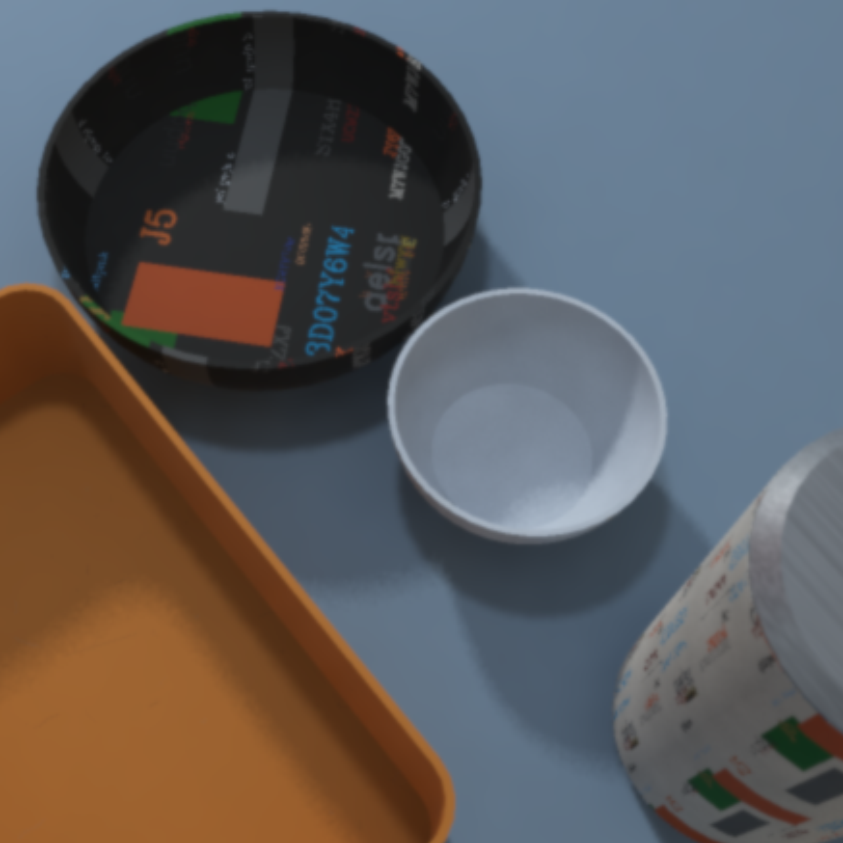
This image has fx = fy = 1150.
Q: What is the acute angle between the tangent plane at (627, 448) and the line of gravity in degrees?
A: approx. 24 deg
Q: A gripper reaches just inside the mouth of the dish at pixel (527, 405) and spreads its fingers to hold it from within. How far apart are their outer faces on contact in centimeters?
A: approx. 7.2 centimetres
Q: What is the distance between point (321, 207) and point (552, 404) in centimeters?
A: approx. 9.8 centimetres
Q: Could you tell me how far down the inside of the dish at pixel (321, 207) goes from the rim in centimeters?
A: approx. 2.6 centimetres
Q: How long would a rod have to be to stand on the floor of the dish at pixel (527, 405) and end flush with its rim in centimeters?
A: approx. 3.1 centimetres
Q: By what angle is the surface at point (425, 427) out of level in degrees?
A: approx. 58 deg
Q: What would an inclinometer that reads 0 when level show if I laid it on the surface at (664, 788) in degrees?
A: approx. 90 deg
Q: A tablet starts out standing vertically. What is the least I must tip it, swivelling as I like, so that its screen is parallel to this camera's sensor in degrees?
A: approx. 63 deg
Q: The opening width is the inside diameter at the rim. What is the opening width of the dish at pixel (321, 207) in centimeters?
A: approx. 12.8 centimetres
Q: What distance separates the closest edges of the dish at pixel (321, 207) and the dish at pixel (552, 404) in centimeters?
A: approx. 0.3 centimetres
